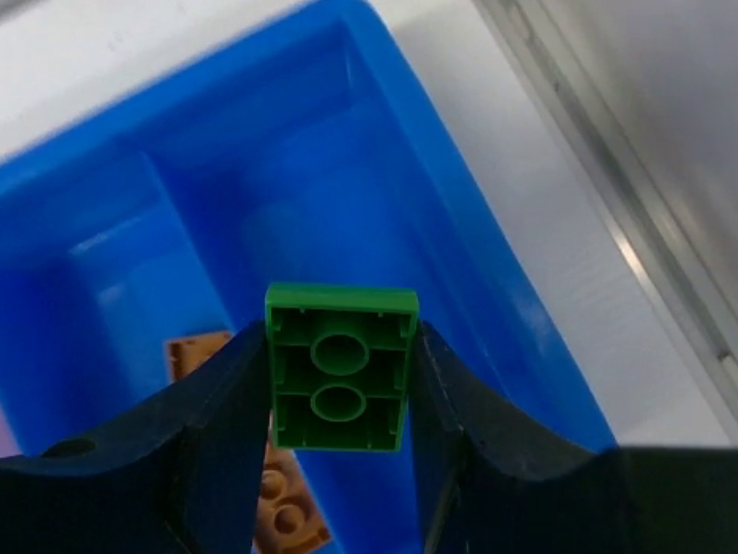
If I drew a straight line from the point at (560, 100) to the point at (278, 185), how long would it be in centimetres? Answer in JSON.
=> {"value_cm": 14.9}
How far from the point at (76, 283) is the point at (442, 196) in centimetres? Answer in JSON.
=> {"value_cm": 17.3}
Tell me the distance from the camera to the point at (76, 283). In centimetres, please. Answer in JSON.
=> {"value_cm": 26.9}
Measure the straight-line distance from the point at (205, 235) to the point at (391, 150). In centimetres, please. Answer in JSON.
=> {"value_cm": 7.8}
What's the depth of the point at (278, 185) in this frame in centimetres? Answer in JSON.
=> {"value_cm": 27.3}
